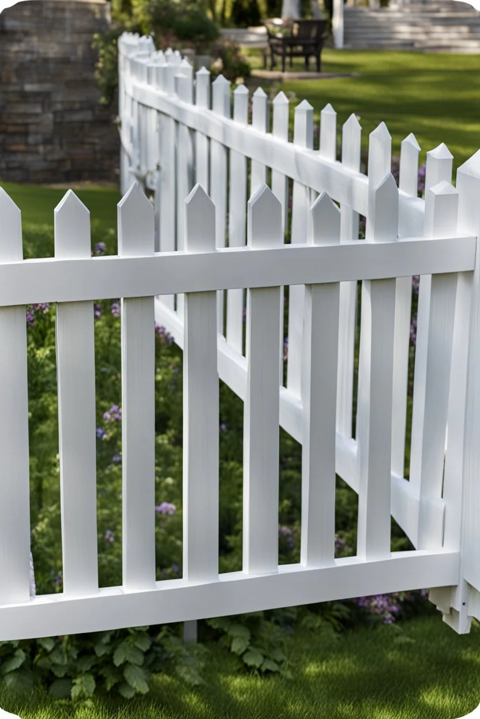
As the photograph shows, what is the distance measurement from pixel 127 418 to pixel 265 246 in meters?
0.47

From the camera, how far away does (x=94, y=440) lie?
2.03 metres

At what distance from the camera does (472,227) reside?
2.14m

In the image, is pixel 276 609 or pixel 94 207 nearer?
pixel 276 609

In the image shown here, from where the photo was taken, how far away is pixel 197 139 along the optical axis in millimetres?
4156

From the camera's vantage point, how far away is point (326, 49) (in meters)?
9.26

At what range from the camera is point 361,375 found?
2232mm

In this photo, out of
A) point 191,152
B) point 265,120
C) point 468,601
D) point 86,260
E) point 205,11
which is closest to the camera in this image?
point 86,260

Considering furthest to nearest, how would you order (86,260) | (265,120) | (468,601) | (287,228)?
(287,228) → (265,120) → (468,601) → (86,260)

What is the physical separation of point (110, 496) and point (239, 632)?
930 mm

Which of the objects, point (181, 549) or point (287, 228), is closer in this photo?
point (181, 549)

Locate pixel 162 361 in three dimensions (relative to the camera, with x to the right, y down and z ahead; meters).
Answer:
(-0.35, 0.01, 4.38)

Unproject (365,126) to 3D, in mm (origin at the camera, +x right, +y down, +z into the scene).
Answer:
(907, -1687, 6895)

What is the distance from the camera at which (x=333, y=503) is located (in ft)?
7.28

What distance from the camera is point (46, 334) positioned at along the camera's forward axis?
435 cm

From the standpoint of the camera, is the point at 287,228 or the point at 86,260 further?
the point at 287,228

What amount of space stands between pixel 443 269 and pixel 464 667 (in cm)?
132

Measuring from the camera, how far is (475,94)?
6.76 m

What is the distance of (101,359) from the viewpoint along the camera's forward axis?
14.3 feet

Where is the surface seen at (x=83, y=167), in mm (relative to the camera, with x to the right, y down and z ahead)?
(-1660, -2040, 10141)

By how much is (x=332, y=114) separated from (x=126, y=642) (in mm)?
1671

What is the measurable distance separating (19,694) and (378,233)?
1.50 m

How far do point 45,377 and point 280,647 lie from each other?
5.90 ft
